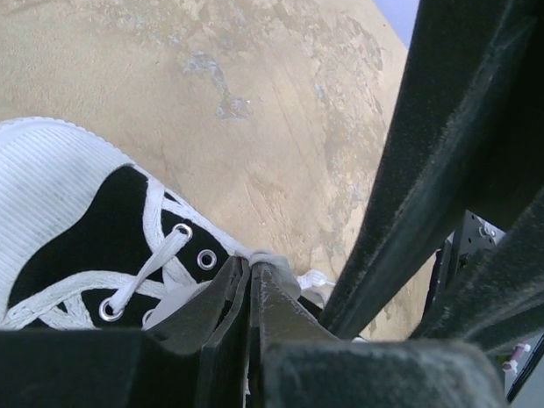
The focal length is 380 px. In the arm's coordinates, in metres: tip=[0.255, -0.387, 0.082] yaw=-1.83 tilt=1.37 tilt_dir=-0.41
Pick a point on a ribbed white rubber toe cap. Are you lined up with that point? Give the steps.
Ribbed white rubber toe cap: at (10, 188)
Going straight down, the gripper lands at: (251, 264)
Gap right in the image: about -0.084 m
Gap up in the image: about 0.017 m
Image right, in the arm's axes = (cos(yaw), sin(yaw)) = (cos(-1.83), sin(-1.83)) = (-0.256, -0.967)
Image up, in the arm's axes = (-sin(yaw), cos(yaw)) = (0.967, -0.256)
Move = gap right * image right + gap up * image up = -0.084 * (-0.256, -0.967) + 0.017 * (0.967, -0.256) = (0.038, 0.077) m
New position = tip + move = (0.255, -0.387) + (0.038, 0.077) = (0.293, -0.310) m
Length of the move = sqrt(0.038^2 + 0.077^2) = 0.086 m
Lined up (within 0.02 m)? 0.086 >= 0.02, so no
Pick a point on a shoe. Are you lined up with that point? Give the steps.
Shoe: at (59, 241)
Going straight down, the gripper lands at: (251, 264)
Gap right in the image: about -0.064 m
Gap up in the image: about 0.003 m
Image right, in the arm's axes = (cos(yaw), sin(yaw)) = (cos(-1.83), sin(-1.83)) = (-0.256, -0.967)
Image up, in the arm's axes = (-sin(yaw), cos(yaw)) = (0.967, -0.256)
Move = gap right * image right + gap up * image up = -0.064 * (-0.256, -0.967) + 0.003 * (0.967, -0.256) = (0.019, 0.061) m
New position = tip + move = (0.255, -0.387) + (0.019, 0.061) = (0.274, -0.326) m
Length of the move = sqrt(0.019^2 + 0.061^2) = 0.064 m
Lined up (within 0.02 m)? 0.064 >= 0.02, so no
